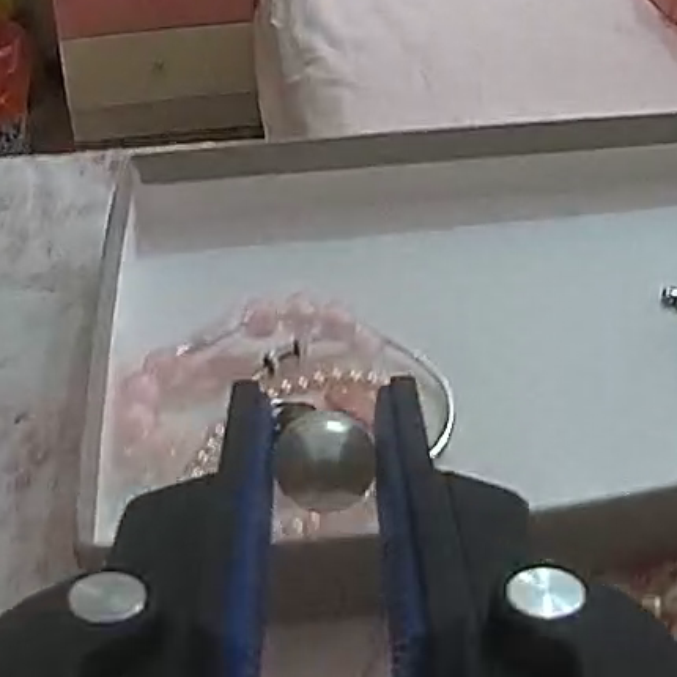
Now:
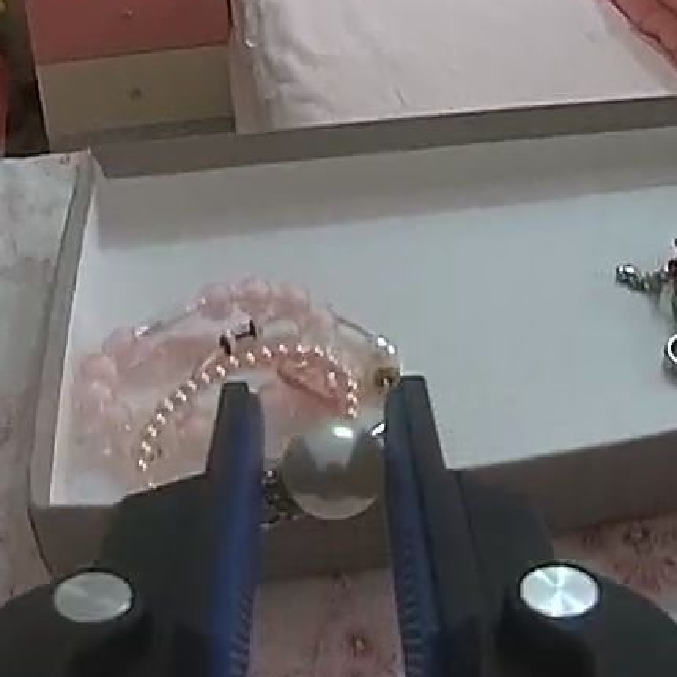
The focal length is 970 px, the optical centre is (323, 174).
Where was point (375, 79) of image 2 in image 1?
[403, 64]
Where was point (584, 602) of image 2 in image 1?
on the gripper
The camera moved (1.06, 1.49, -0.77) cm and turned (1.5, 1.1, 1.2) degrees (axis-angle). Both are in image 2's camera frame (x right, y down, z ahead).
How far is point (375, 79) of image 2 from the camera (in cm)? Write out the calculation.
In image 1: (403, 64)
Lens distortion: small
Without the rotation = (403, 64) rotated by (-1.5, -1.1, -1.2) degrees = (382, 88)
Parallax in y = 88 - 79 = 9 px, too small to triangulate
Estimated depth ~ 138.8 cm
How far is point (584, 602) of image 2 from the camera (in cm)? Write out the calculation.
In image 1: it moves with the camera, so can't triangulate
Estimated depth ~ 7.5 cm
